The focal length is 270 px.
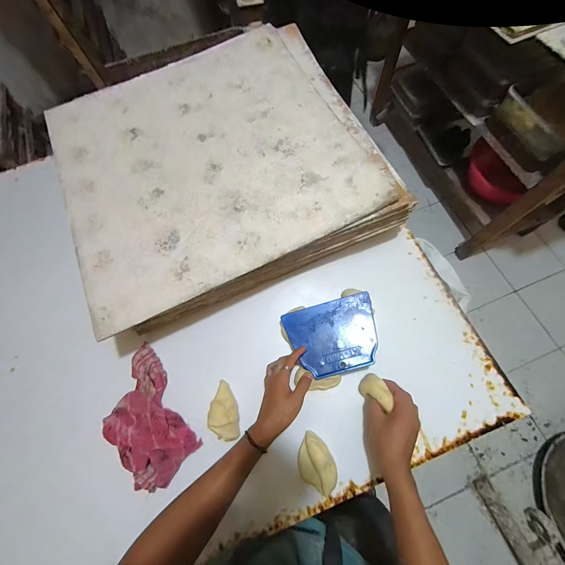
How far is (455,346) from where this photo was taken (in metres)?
0.51

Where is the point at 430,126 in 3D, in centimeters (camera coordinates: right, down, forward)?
(75.2, -79.4, 136.3)

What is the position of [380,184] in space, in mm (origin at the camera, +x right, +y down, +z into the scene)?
(181, -179, 492)

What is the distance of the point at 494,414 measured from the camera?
1.526 feet

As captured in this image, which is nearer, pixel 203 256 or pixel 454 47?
pixel 203 256

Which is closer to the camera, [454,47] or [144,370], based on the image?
[144,370]

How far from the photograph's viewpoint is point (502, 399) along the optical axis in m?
0.47

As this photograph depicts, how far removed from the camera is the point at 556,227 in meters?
1.43

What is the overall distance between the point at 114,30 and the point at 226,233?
191.5cm

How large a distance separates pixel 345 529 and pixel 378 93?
1.98 m

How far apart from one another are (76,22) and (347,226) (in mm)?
1484

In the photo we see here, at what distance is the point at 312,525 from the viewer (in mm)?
471

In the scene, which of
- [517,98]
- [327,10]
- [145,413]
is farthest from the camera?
[517,98]

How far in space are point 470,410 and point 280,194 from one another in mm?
520

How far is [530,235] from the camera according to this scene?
4.382 ft

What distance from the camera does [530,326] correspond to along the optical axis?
4.003 feet

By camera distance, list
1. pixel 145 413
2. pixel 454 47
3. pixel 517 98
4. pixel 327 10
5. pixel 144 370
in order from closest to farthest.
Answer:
pixel 145 413
pixel 144 370
pixel 327 10
pixel 517 98
pixel 454 47

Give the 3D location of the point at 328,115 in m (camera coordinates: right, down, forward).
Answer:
(0.099, -0.358, 0.573)

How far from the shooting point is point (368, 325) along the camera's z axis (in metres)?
0.49

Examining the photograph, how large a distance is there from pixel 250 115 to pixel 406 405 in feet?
2.10

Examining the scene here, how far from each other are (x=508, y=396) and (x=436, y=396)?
0.387 ft

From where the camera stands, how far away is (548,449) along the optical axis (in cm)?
104.5

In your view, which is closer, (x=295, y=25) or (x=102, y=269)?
(x=102, y=269)
